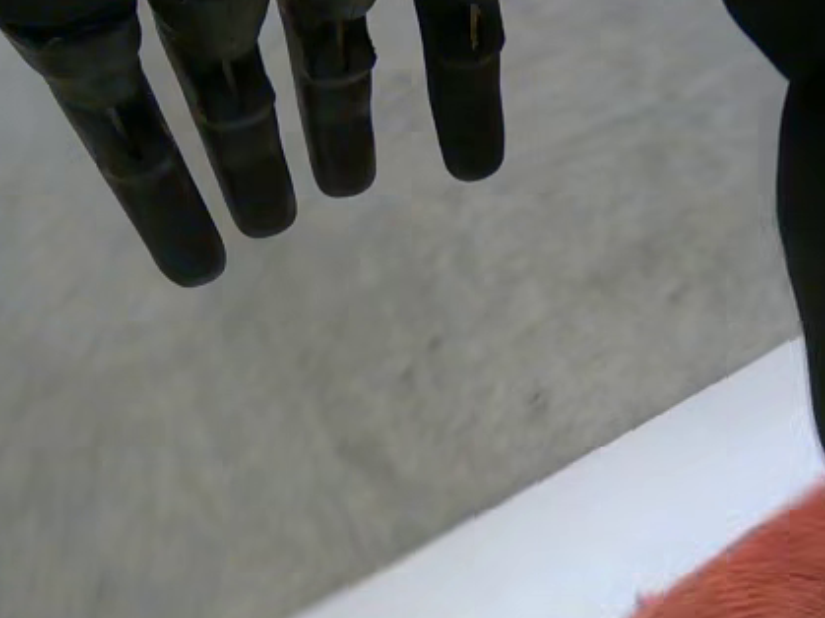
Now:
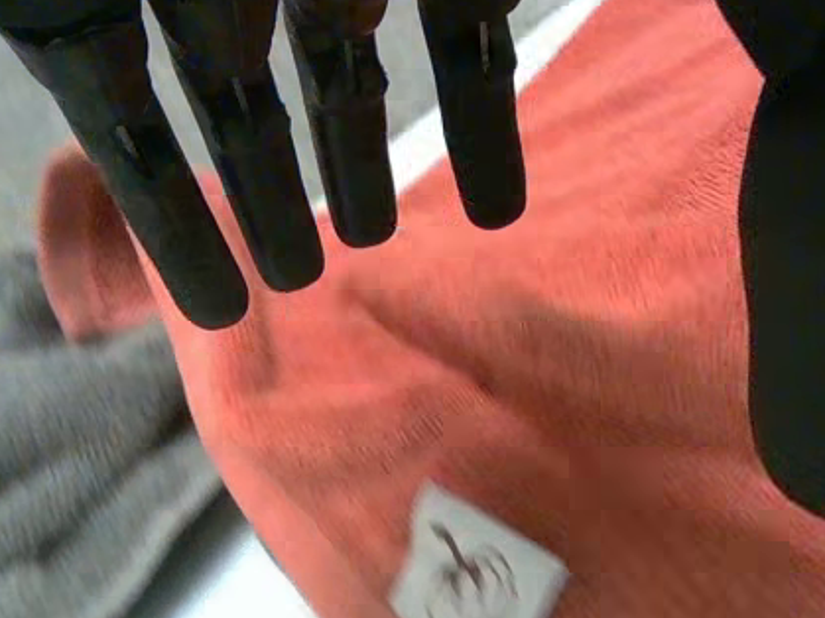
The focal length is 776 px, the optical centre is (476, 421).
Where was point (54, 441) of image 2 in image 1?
out of view
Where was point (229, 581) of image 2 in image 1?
out of view
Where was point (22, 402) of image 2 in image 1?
out of view
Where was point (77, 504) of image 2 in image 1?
out of view
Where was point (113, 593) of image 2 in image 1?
out of view
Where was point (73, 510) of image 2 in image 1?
out of view
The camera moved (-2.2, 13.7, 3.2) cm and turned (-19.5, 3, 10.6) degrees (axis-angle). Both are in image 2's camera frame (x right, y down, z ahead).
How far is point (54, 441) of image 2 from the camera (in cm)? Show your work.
In image 1: out of view, so can't triangulate
Depth by eye ≈ 23.3 cm
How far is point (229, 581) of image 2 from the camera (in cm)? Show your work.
In image 1: out of view, so can't triangulate
Depth by eye ≈ 25.3 cm
